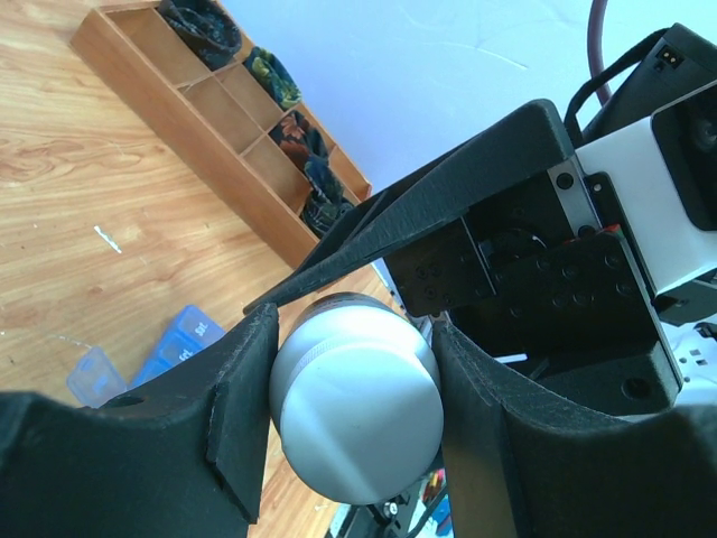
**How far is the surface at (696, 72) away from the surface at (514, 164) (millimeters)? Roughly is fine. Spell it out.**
Ninety-eight millimetres.

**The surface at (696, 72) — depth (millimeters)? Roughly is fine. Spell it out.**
One hundred seventy millimetres.

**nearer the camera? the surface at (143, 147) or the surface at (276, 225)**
The surface at (143, 147).

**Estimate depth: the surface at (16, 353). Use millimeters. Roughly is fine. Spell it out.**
Two hundred forty-nine millimetres.

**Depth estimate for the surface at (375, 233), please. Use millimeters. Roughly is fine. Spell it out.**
One hundred fifty millimetres.

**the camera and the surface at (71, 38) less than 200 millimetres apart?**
No.

